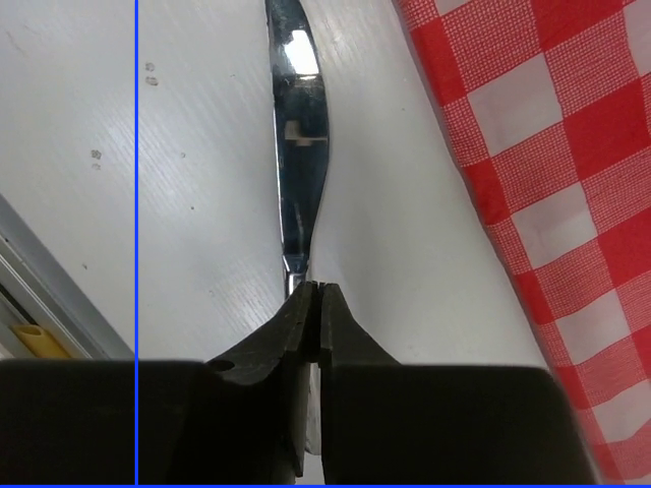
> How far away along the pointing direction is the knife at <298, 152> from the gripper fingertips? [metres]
0.051 meters
